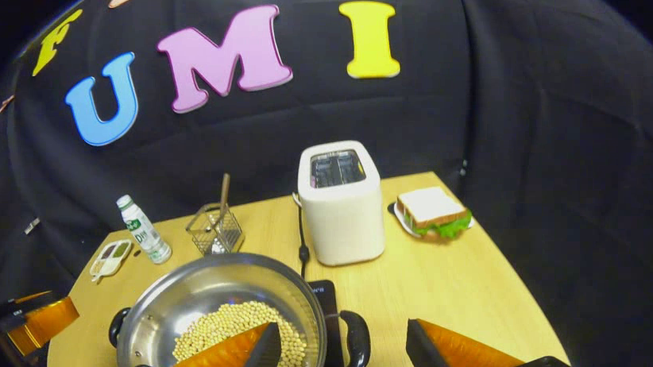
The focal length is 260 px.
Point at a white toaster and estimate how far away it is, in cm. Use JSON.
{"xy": [336, 176], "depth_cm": 40.9}
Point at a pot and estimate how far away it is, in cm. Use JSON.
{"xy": [227, 278], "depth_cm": 31.7}
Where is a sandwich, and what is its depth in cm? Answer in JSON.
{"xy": [435, 216], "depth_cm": 42.8}
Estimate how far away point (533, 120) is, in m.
0.560
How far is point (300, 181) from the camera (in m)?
0.399
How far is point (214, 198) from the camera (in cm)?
79.8
